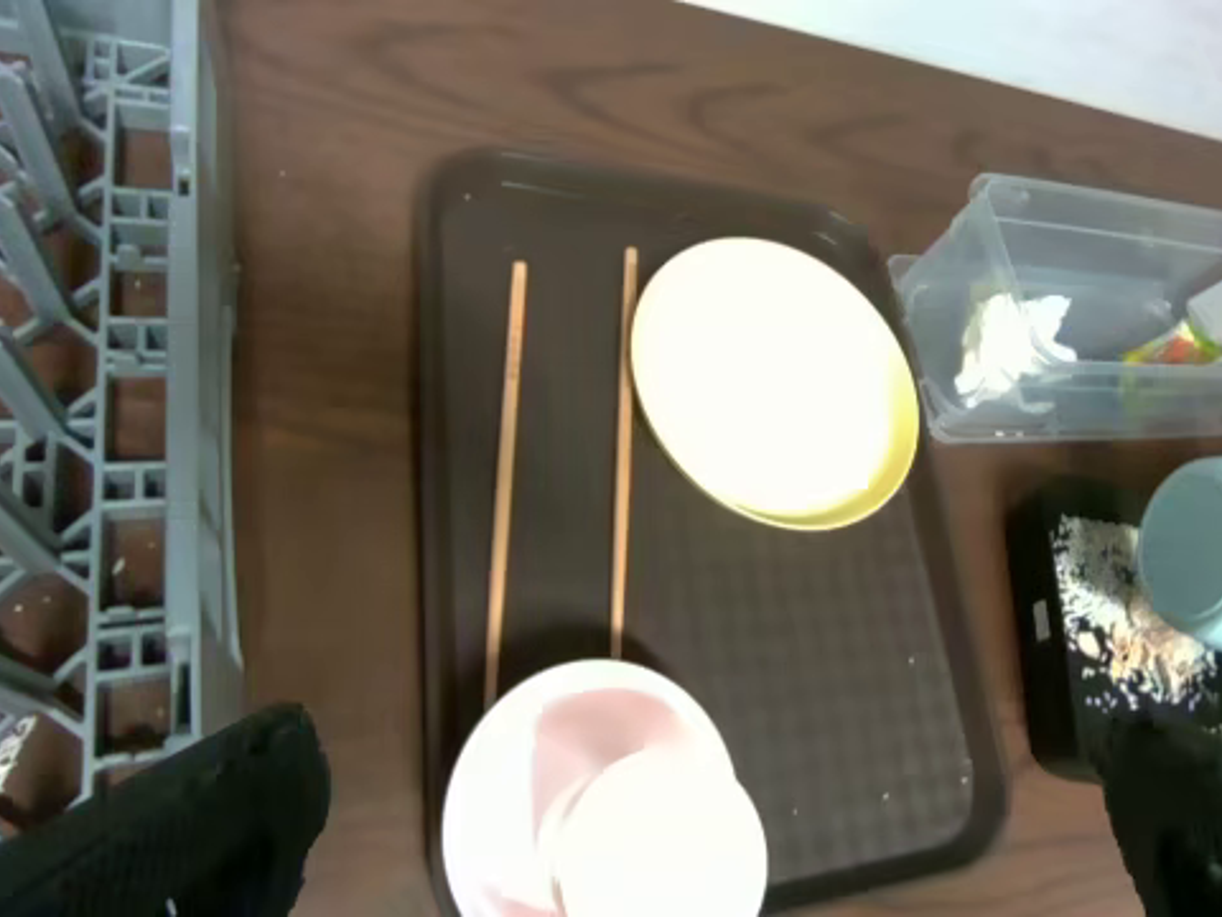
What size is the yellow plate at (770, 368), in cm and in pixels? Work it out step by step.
Actual size ≈ 18.3 cm
Edges: (681, 255), (866, 514)
Apparent size = √((866 − 681)² + (514 − 255)²) = 318 px
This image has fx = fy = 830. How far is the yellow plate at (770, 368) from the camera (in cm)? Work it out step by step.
Depth = focal length × actual size / apparent size = 830 × 18.3 / 318 = 47.8 cm
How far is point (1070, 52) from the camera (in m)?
0.69
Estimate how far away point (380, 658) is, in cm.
35.6
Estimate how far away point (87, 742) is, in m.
0.29
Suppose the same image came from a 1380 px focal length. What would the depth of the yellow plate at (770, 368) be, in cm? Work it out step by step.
Depth = focal length × actual size / apparent size = 1380 × 18.3 / 318 = 79.4 cm
